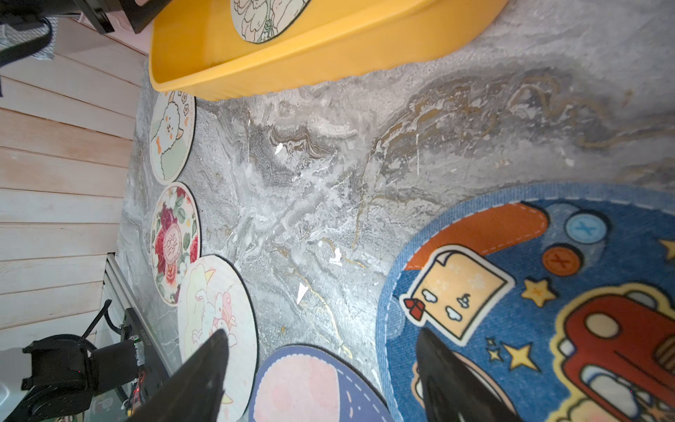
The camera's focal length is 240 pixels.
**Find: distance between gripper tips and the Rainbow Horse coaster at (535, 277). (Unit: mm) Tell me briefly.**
110 mm away.

